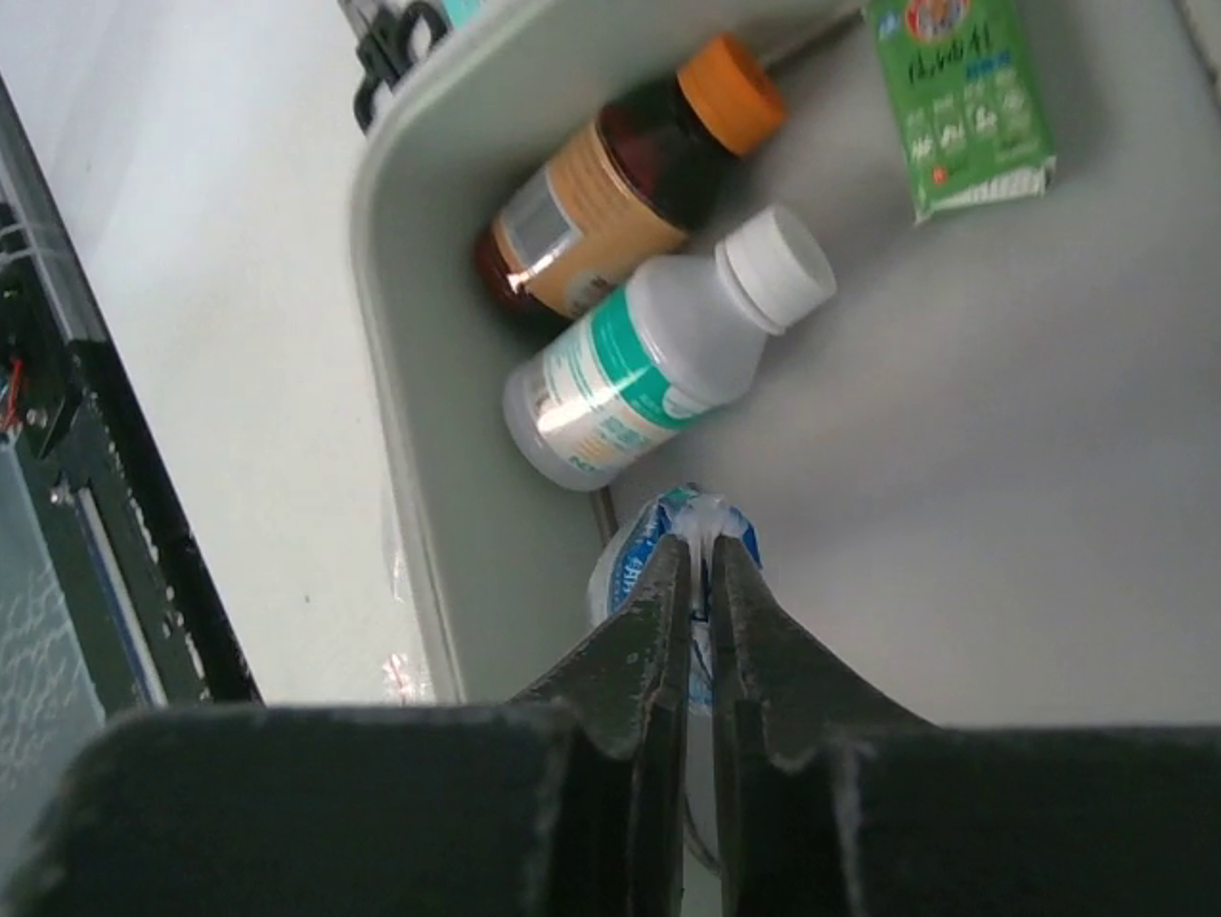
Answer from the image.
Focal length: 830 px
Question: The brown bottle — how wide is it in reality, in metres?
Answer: 0.041 meters.

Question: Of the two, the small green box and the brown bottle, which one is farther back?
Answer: The brown bottle.

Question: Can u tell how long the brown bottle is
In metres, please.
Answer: 0.102 meters.

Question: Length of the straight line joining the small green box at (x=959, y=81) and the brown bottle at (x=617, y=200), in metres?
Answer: 0.093 meters.

